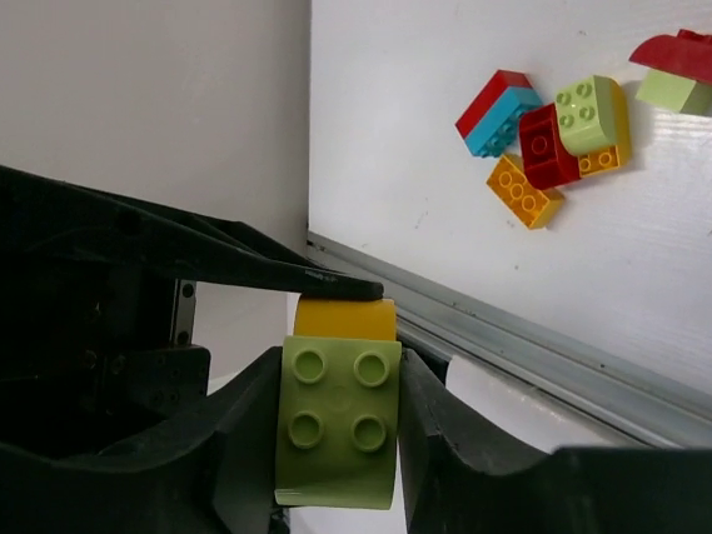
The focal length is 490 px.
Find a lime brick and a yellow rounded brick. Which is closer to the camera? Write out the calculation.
Lime brick: at (339, 384), depth ≈ 13.3 cm
Yellow rounded brick: at (350, 319), depth ≈ 15.8 cm
Comparison: 13.3 < 15.8
Closer to the camera: lime brick
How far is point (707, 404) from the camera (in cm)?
34.2
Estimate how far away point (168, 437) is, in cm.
8.1
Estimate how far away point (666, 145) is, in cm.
33.5
